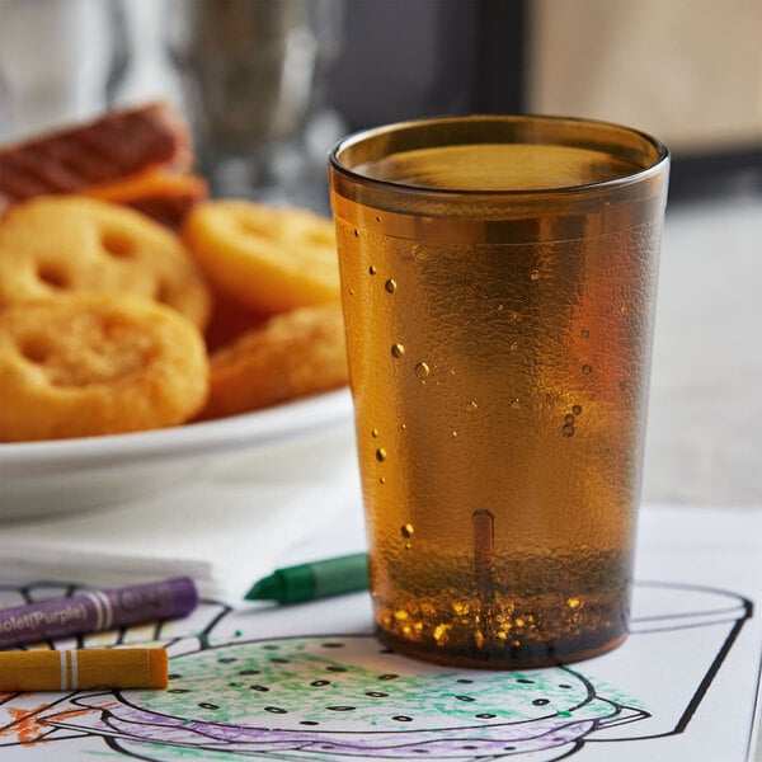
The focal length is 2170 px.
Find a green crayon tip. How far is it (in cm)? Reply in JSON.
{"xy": [313, 581], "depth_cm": 47.8}
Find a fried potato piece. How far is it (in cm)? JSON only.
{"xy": [264, 254], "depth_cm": 57.9}
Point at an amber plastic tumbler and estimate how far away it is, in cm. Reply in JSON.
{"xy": [501, 376], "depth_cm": 41.7}
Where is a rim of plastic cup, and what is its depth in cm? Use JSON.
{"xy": [508, 191], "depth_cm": 40.5}
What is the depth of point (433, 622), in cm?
43.7
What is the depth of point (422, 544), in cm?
43.3
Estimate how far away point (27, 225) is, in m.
0.583
